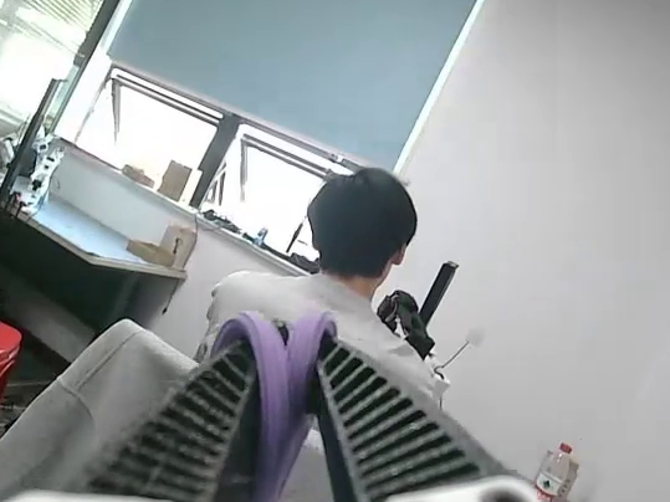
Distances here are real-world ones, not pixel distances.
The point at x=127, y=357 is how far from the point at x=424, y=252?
~1.70 m
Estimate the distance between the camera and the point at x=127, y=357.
~0.64 m
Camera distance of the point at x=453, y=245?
~2.19 m
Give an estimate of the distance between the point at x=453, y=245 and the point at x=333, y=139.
~0.74 m
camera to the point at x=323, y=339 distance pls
~0.12 m
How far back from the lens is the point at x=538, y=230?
~2.07 m
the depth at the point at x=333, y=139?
~2.49 m
